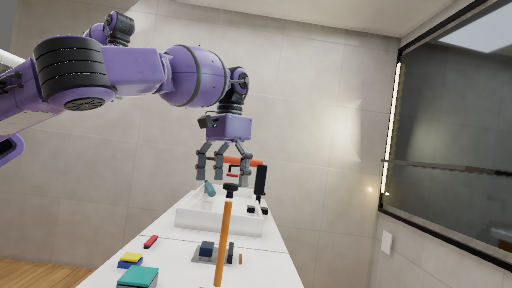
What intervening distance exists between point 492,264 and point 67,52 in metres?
2.014

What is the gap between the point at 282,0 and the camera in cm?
238.4

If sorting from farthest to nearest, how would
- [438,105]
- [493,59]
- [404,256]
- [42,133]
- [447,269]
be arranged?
1. [42,133]
2. [404,256]
3. [438,105]
4. [447,269]
5. [493,59]

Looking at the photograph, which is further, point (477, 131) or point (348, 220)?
point (348, 220)

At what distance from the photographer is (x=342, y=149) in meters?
2.714

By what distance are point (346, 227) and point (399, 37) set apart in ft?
6.261

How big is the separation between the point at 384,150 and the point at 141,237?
2332 mm

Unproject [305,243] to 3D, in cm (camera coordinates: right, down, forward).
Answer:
(46.8, 94.1, 268.3)

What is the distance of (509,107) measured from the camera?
1482 millimetres

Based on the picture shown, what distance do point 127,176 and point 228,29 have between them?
65.41 inches

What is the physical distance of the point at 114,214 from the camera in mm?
2599

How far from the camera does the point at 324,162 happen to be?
106.45 inches

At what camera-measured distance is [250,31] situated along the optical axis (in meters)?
2.688

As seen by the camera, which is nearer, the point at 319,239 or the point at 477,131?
the point at 477,131

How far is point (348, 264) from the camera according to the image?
8.859 ft

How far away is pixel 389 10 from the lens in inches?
91.01

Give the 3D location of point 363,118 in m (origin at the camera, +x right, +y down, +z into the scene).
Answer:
(1.034, -0.245, 2.729)

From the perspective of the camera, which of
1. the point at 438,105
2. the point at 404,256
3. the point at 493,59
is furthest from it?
the point at 404,256

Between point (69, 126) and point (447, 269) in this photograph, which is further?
point (69, 126)

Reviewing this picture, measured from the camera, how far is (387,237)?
2455mm

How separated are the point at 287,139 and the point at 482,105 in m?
1.466

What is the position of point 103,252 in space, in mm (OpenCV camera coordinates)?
(-1392, 990, 2589)

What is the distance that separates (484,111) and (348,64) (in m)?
1.310
